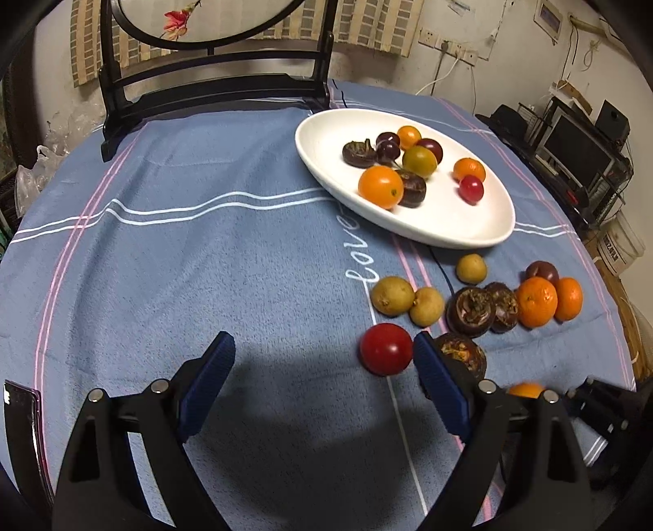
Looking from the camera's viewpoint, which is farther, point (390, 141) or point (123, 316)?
point (390, 141)

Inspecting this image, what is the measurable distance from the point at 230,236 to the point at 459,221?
0.215 metres

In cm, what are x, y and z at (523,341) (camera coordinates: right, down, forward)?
(17.1, 6.2, 15.7)

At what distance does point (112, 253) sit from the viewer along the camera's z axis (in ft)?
0.491

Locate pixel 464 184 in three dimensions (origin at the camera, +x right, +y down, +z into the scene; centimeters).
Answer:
(15.8, -9.4, 23.8)

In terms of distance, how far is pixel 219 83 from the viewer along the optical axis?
27.8 centimetres

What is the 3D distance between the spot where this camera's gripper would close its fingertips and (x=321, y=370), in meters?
0.023

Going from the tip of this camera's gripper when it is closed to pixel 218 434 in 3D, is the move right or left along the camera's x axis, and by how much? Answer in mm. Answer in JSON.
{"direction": "left", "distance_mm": 55}

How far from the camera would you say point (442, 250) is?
0.206m

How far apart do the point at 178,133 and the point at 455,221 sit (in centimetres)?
36.5

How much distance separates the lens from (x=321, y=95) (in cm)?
30.9

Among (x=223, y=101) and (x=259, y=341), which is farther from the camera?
(x=223, y=101)

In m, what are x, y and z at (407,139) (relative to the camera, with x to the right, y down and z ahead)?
(0.107, -0.164, 0.276)

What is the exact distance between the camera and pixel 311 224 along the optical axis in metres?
0.196

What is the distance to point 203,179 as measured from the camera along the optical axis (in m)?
0.216

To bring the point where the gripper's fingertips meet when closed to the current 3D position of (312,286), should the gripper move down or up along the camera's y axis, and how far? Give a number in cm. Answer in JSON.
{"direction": "up", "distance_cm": 2.3}

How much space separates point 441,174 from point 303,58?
0.264 meters

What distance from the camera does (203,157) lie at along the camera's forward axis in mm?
241

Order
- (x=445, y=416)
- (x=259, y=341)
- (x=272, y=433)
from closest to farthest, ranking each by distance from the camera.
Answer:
1. (x=445, y=416)
2. (x=272, y=433)
3. (x=259, y=341)

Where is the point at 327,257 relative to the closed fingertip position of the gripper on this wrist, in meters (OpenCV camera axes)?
(0.003, -0.043, 0.048)

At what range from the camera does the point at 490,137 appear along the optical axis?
41.9cm

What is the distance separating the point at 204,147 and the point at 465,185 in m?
0.308

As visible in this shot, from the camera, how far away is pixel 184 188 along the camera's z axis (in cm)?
20.6

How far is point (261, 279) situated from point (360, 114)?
27.0cm

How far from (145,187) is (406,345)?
0.269 meters

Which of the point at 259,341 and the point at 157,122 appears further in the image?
the point at 157,122

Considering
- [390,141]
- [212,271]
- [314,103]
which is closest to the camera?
[212,271]
